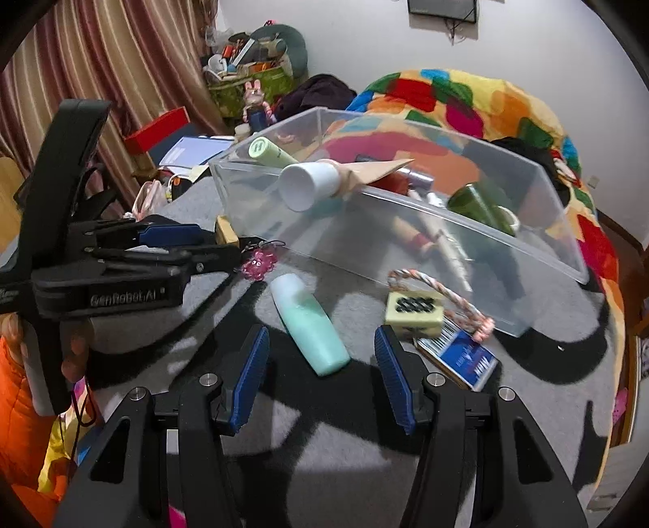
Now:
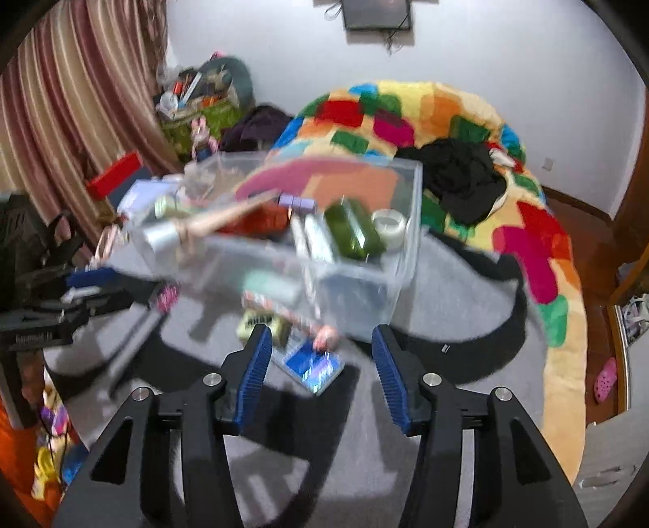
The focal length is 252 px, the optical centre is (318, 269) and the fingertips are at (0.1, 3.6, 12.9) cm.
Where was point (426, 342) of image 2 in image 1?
[546, 341]
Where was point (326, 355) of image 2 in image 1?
[480, 348]
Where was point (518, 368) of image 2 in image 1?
[602, 374]
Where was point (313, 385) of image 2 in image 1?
[472, 383]
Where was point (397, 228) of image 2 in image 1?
[515, 222]
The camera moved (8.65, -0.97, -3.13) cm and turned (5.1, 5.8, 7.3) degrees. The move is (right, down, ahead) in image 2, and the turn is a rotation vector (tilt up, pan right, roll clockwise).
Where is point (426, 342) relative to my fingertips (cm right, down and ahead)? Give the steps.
In image 1: (546, 341)
Lens distortion: too large to triangulate
Depth ~ 16.9 cm
Right of the camera ~ 8.0 cm
Down from the camera ~ 5.5 cm
Offset = (right, down, depth) - fingertips = (8.0, 5.5, 16.9) - (0.1, 3.6, 12.9) = (7.9, 1.9, 4.0) cm
Between the fingers? no
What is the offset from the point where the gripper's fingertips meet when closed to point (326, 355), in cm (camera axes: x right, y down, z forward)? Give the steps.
In image 1: (480, 348)
Lens distortion: too large to triangulate
Depth ~ 16.1 cm
Right of the camera ~ 0.5 cm
Down from the camera ~ 5.7 cm
Offset = (right, down, depth) - fingertips = (0.5, 5.7, 16.1) - (0.1, 3.6, 12.9) = (0.4, 2.1, 3.2) cm
Between the fingers? no
